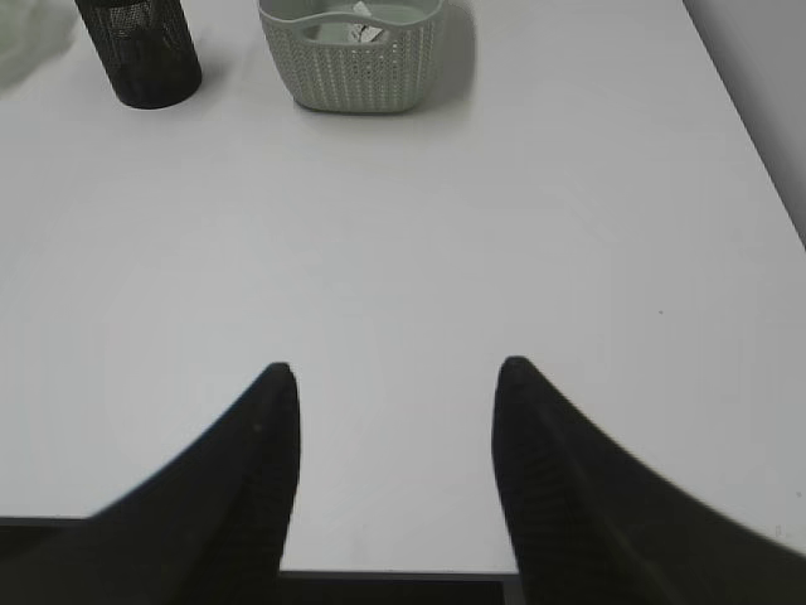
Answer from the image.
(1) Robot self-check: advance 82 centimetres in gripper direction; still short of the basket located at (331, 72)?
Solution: No.
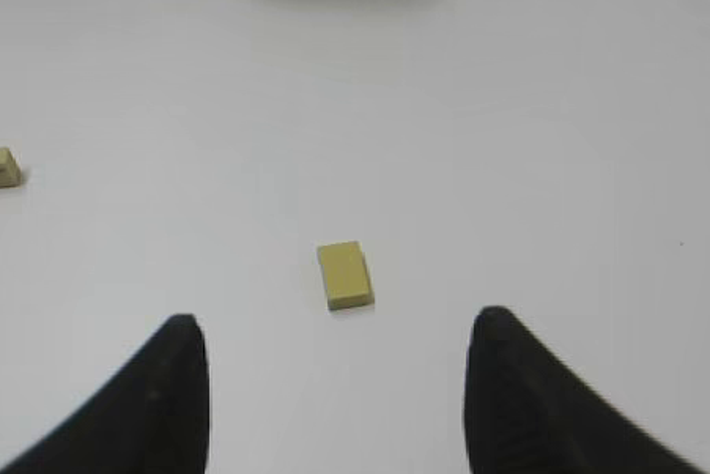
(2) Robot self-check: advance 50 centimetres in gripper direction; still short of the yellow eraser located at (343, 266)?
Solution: No.
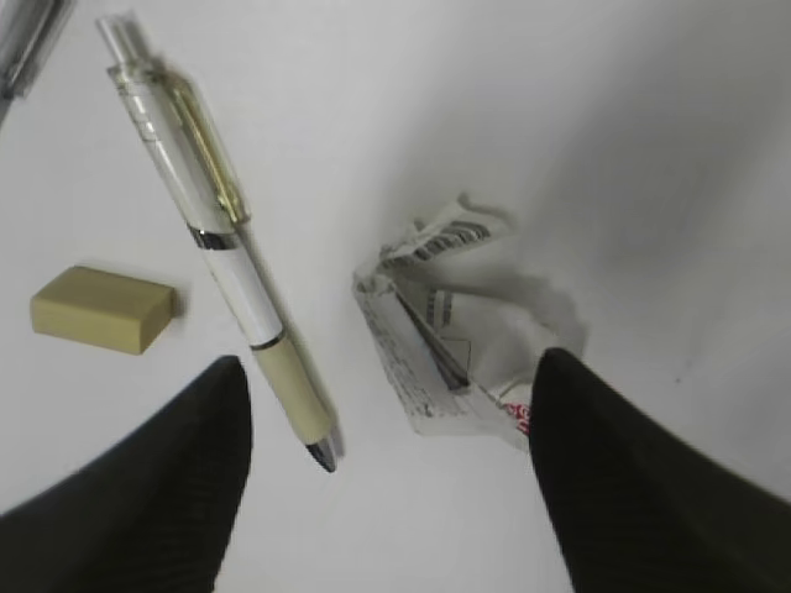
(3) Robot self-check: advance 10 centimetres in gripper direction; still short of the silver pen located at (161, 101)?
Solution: No.
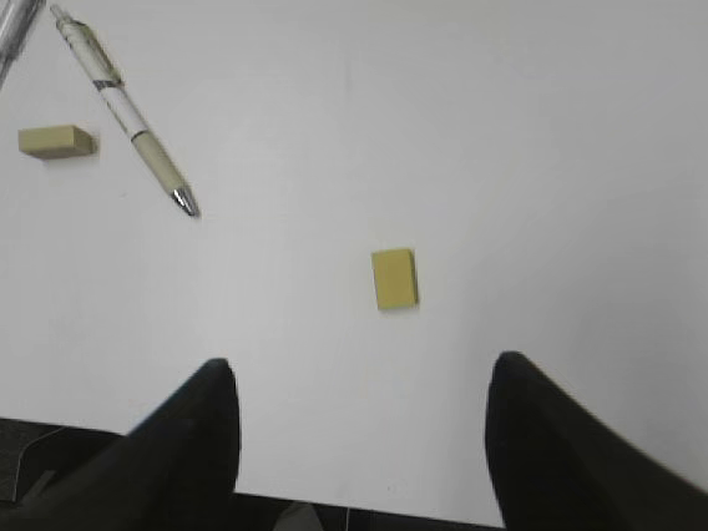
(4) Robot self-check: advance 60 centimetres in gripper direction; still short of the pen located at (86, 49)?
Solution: No.
